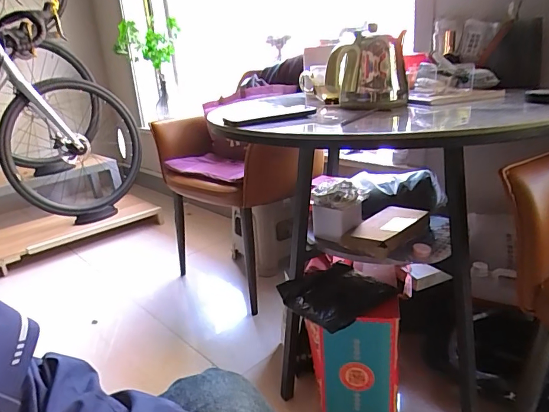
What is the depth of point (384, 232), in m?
0.891
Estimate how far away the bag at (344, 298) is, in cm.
93.1
